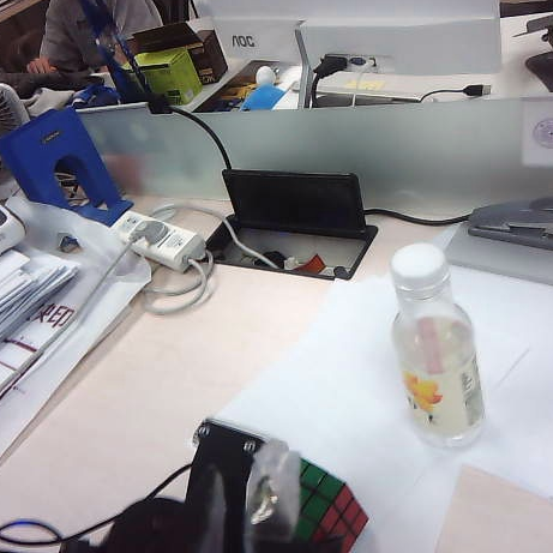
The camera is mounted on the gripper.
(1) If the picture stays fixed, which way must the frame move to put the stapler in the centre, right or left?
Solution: right
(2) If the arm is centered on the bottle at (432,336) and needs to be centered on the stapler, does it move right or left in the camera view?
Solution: right
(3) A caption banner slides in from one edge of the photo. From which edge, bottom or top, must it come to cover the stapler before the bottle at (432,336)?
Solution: top
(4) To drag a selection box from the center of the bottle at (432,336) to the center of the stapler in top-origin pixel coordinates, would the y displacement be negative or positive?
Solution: negative
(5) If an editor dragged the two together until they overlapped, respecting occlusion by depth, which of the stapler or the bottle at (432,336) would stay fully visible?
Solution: the bottle
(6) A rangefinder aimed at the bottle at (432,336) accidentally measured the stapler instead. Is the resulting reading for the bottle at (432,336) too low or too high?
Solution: too high
